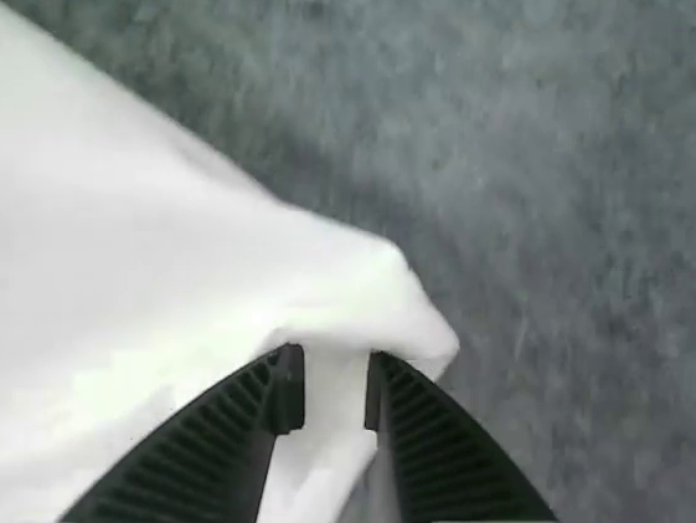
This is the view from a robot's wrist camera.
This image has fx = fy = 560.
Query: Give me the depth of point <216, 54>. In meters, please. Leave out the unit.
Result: 0.128
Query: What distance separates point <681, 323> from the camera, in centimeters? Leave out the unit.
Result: 15.6
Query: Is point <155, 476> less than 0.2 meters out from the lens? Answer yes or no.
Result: Yes
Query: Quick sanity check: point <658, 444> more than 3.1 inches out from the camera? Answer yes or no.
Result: Yes
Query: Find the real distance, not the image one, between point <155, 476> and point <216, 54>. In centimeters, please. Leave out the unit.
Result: 9.1
